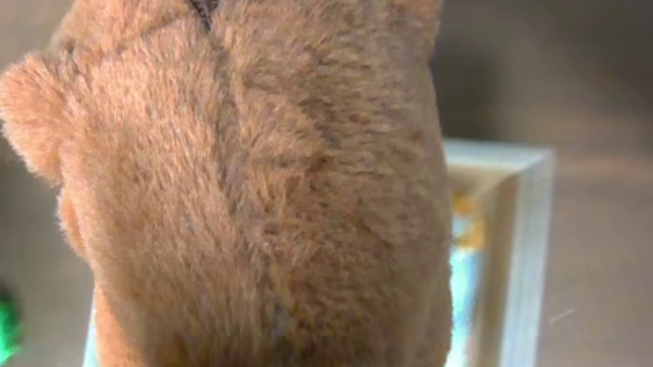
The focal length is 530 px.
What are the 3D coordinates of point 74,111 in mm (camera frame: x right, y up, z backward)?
(-40, 12, -81)

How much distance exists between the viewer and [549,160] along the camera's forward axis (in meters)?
0.33

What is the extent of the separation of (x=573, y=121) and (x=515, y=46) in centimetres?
5.6

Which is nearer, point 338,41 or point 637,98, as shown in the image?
point 338,41

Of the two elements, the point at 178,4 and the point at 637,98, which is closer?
the point at 178,4

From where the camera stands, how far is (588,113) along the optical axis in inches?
12.92

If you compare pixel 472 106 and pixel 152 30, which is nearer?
pixel 152 30

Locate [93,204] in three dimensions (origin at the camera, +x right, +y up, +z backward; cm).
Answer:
(-3.5, -0.3, -7.7)

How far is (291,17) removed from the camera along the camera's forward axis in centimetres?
8.4

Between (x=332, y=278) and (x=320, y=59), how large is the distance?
0.03 m

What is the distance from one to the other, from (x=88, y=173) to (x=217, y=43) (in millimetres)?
28

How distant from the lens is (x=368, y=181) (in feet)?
0.26

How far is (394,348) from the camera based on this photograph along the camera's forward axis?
2.94 inches

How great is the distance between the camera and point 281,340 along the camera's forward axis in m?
0.07

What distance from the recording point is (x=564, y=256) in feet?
1.05

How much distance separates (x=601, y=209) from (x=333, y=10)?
11.19 inches

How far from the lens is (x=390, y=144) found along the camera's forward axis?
0.08 m

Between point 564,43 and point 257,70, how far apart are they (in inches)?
11.91

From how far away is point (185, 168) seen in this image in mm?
75

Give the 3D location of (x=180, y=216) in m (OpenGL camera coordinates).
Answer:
(-0.021, -0.005, -0.073)

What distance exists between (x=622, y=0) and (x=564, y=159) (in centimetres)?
9.9
